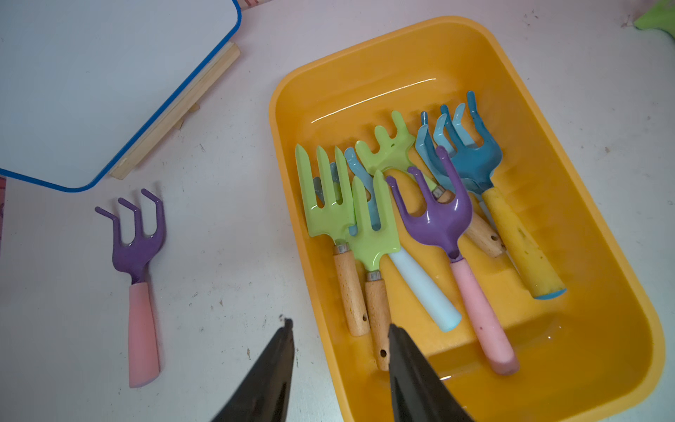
### Should the operator aim the camera further left or right to frame the pink handle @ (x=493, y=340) in the middle?
right

### After swapping the positions of the pink handle and the green fork @ (x=329, y=220) in an editor, which side of the green fork @ (x=329, y=220) is the pink handle on, right or left?
left

### After rotating the image 180 degrees, would the pink handle be shown lower than the purple fork @ (x=437, y=229)?
no

### In a Cartesian frame with y pointing up over the image, would subtracting the y of the pink handle from the y of the purple fork @ (x=437, y=229) give a negative or positive number?
positive

